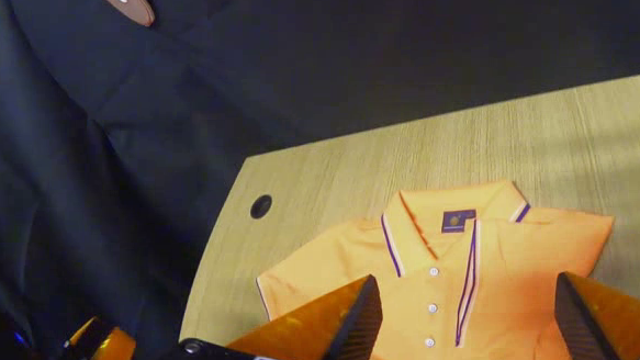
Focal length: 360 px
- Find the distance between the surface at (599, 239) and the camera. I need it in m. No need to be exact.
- Approximately 0.23m.
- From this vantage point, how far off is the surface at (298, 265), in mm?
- About 463mm from the camera.
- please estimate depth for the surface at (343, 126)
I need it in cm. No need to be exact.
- It's 57cm away.
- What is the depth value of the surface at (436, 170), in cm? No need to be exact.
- Its depth is about 42cm.
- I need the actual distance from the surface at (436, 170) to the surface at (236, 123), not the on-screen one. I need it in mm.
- I get 452mm.
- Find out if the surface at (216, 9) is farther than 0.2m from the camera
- yes
